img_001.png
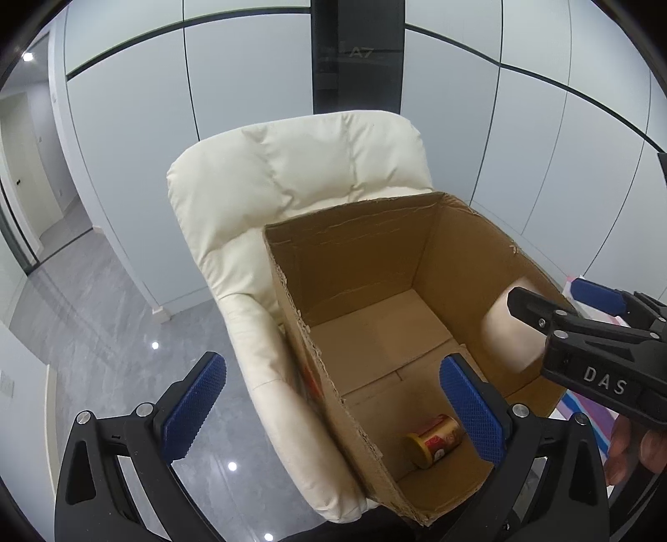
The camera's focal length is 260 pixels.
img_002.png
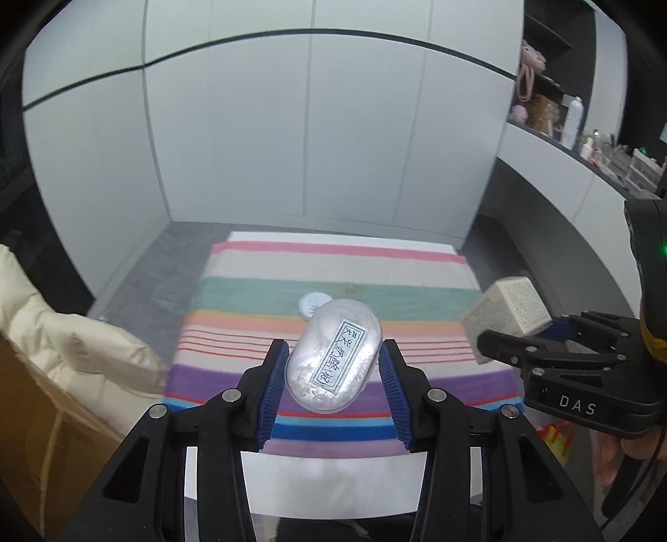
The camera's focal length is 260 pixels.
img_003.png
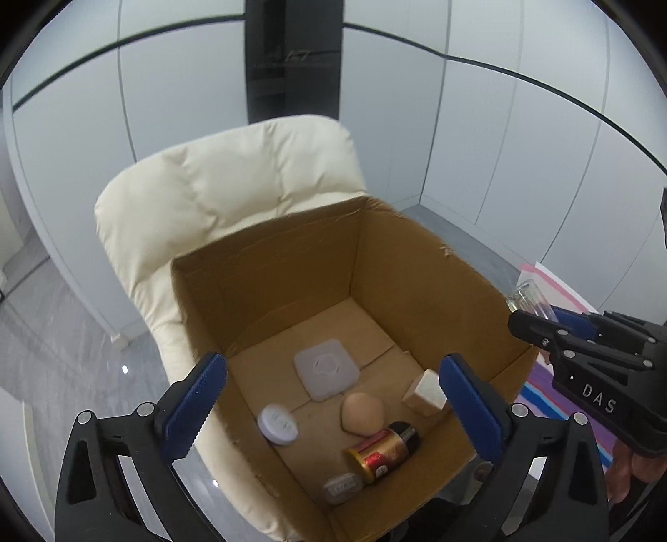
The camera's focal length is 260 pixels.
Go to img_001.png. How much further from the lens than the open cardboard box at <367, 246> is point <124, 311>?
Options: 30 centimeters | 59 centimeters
59 centimeters
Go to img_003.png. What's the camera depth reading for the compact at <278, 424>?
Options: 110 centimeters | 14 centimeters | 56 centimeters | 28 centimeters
28 centimeters
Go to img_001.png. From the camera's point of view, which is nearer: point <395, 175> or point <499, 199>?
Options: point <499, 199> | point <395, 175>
point <395, 175>
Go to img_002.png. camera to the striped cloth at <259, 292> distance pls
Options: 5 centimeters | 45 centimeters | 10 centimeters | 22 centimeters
45 centimeters
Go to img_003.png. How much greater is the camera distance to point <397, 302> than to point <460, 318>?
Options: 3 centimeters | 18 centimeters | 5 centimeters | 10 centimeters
10 centimeters
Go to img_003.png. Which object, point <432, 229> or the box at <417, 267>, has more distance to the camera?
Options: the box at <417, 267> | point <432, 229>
point <432, 229>
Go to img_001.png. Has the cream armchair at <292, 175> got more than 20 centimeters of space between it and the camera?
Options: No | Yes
Yes
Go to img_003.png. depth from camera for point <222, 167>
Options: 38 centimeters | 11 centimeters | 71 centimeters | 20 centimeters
38 centimeters
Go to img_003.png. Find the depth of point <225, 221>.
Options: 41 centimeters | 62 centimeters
41 centimeters
